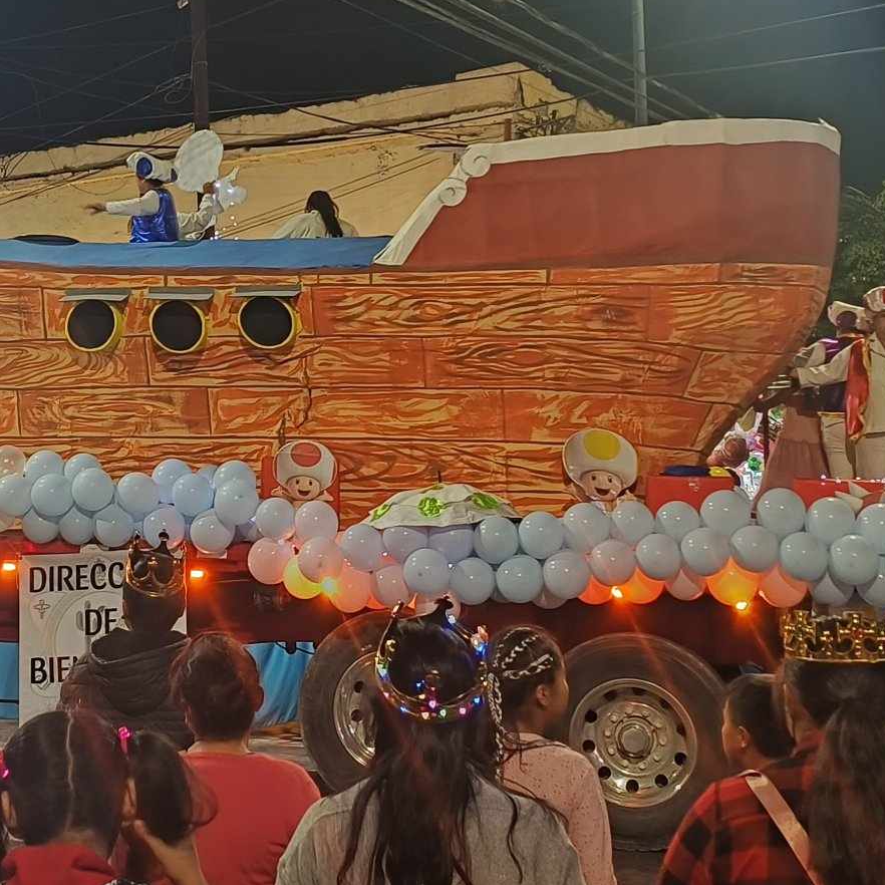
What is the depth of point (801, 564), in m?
6.797
